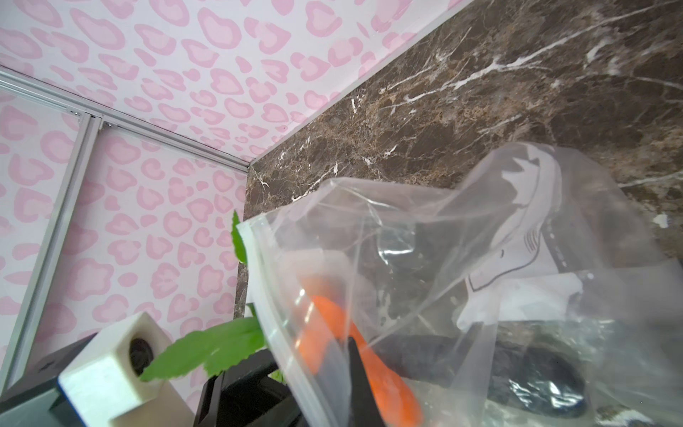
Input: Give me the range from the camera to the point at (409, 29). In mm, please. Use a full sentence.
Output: The point at (409, 29) appears at a camera distance of 437 millimetres.
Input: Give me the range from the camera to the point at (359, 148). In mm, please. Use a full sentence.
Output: The point at (359, 148) appears at a camera distance of 472 millimetres.
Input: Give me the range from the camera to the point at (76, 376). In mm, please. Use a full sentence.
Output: The point at (76, 376) appears at a camera distance of 91 millimetres.
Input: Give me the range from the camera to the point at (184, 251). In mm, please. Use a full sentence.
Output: The point at (184, 251) appears at a camera distance of 707 millimetres.
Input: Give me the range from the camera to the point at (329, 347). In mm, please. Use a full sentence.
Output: The point at (329, 347) appears at a camera distance of 83 millimetres.
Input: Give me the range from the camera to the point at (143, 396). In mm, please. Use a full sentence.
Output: The point at (143, 396) appears at a camera distance of 106 millimetres.
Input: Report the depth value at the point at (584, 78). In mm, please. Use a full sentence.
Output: The estimated depth of the point at (584, 78) from the camera is 255 millimetres.
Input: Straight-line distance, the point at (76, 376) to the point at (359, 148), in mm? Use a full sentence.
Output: The distance separating the point at (76, 376) and the point at (359, 148) is roughly 443 millimetres.
